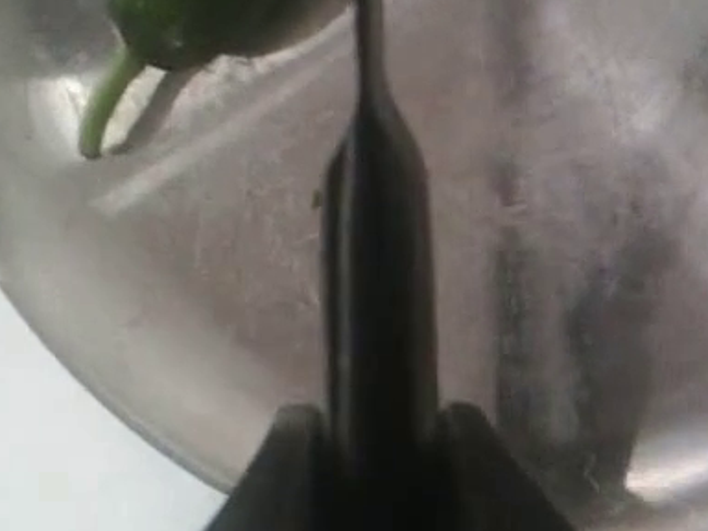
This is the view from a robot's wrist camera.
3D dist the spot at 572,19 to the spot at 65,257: 127 mm
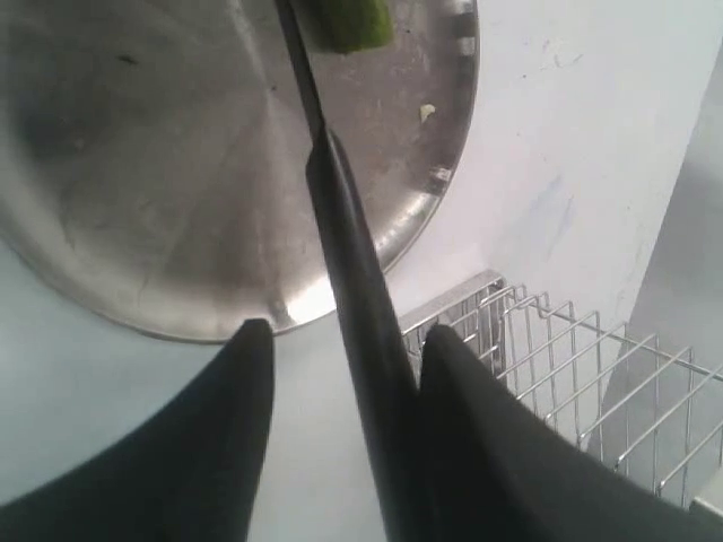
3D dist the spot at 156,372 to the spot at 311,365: 91 mm
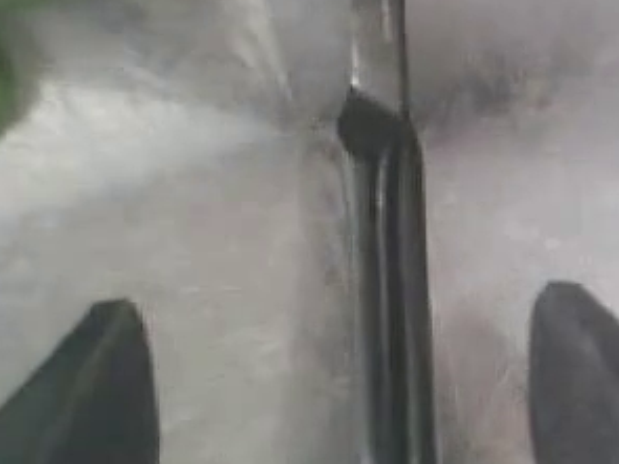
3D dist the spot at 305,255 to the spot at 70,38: 60 mm
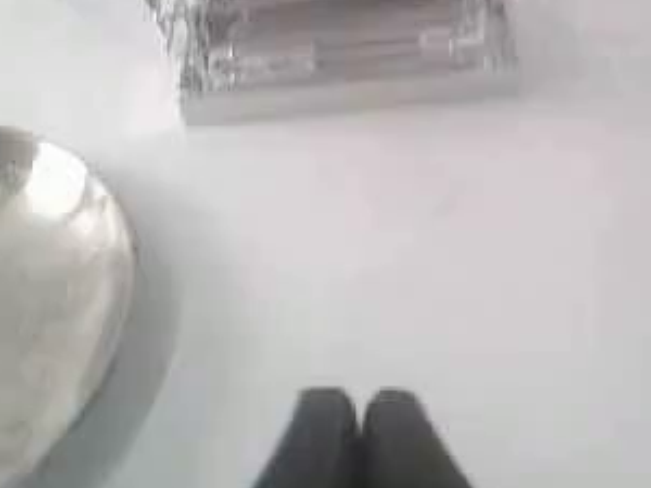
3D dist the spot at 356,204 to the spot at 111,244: 98 mm
